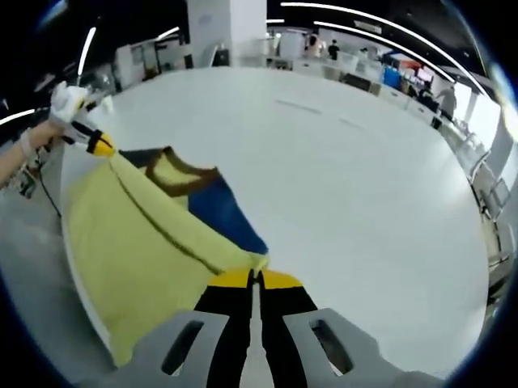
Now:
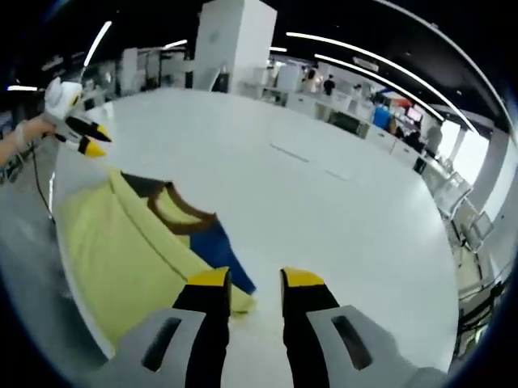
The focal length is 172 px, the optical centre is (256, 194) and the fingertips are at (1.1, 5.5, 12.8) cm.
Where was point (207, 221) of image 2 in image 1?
[207, 177]
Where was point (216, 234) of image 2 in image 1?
[217, 188]
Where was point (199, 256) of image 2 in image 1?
[200, 219]
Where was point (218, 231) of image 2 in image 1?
[219, 185]
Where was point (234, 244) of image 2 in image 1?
[238, 197]
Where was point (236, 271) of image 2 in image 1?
[244, 229]
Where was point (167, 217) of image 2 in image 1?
[165, 181]
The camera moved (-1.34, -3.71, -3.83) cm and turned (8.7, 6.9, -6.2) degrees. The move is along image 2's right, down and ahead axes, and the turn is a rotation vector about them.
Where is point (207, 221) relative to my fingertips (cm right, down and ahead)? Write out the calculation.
Same point in image 1: (207, 177)
Lens distortion: too large to triangulate
Estimated depth: about 23.9 cm
Right of the camera: about -7.0 cm
Down from the camera: about 4.0 cm
Offset = (right, down, depth) - fingertips = (-7.0, 4.0, 23.9) - (1.1, 5.5, 12.8) = (-8.1, -1.5, 11.1) cm
Is that point where the fingertips would close? no
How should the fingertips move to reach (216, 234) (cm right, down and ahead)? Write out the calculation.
Same point in image 1: (217, 188)
Lens distortion: too large to triangulate
Estimated depth: about 22.6 cm
Right of the camera: about -5.4 cm
Down from the camera: about 5.5 cm
Offset = (right, down, depth) - fingertips = (-5.4, 5.5, 22.6) - (1.1, 5.5, 12.8) = (-6.5, 0.0, 9.8) cm
Is that point where the fingertips would close? no
